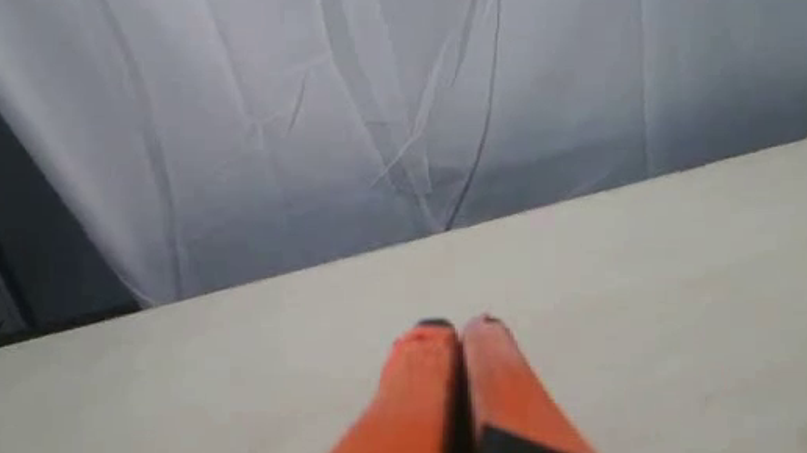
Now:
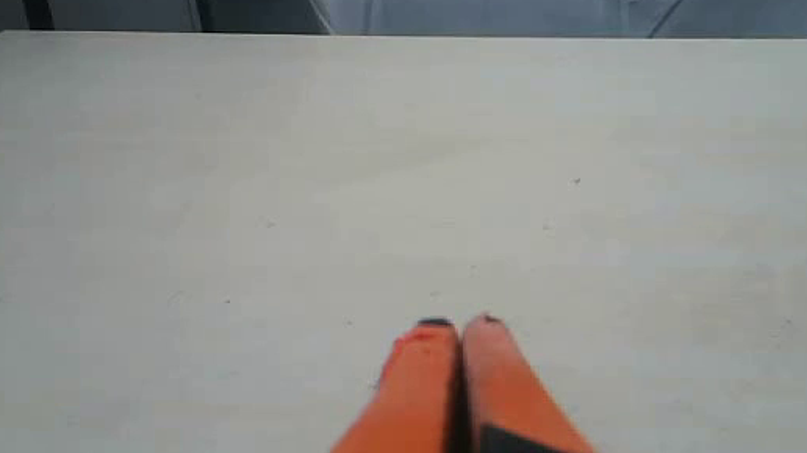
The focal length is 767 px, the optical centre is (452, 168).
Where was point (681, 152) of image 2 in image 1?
hidden
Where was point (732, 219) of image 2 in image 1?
hidden
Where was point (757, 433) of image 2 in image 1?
out of view
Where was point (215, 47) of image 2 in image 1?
[20, 360]
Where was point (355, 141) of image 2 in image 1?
[186, 446]
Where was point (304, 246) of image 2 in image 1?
out of view
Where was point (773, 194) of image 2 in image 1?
[578, 394]
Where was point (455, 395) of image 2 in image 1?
on the gripper
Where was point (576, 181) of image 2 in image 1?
hidden
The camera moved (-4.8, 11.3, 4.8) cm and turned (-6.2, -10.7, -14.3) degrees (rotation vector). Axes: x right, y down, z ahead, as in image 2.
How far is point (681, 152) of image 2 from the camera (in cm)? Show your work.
Same point in image 1: hidden, so can't triangulate
Depth by eye ≈ 52.7 cm
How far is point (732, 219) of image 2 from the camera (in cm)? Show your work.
Same point in image 1: hidden, so can't triangulate
Depth by eye ≈ 46.1 cm
